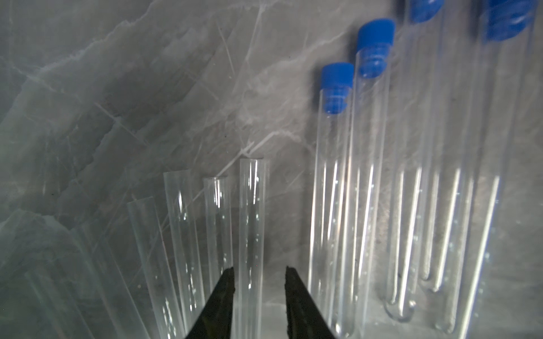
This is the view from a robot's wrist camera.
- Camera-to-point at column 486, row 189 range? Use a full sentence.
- The camera sees the point at column 486, row 189 at a depth of 93 millimeters.
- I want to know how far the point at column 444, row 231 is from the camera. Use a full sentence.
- The z-distance from the camera to the point at column 444, row 231 is 98 millimeters.
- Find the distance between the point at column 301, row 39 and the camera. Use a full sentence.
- The camera is separated from the point at column 301, row 39 by 105 millimeters.
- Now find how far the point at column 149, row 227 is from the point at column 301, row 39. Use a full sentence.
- A string stretched from the point at column 301, row 39 to the point at column 149, row 227 would measure 150 millimeters.
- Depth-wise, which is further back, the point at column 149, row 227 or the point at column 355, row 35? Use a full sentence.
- Between the point at column 355, row 35 and the point at column 149, row 227, the one that lies farther from the camera is the point at column 149, row 227.
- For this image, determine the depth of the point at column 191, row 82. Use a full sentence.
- Along the camera's viewing axis, the point at column 191, row 82 is 120 millimeters out.
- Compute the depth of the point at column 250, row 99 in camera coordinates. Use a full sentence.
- Along the camera's viewing axis, the point at column 250, row 99 is 113 millimeters out.
